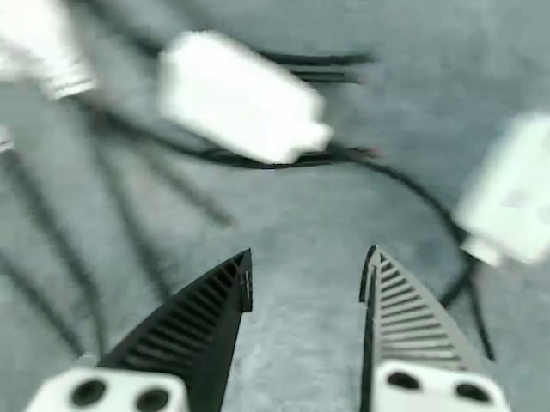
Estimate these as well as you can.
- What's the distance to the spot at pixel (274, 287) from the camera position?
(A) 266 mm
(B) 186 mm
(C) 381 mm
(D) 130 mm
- (B)
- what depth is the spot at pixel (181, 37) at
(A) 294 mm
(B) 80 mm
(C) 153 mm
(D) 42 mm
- (C)
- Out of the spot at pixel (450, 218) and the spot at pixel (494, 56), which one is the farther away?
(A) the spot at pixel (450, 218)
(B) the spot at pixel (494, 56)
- (A)
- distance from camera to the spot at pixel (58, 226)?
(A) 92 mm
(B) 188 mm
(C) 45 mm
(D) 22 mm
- (B)
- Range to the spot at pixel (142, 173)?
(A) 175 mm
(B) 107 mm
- (A)
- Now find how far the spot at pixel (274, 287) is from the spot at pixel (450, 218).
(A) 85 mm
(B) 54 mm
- (A)
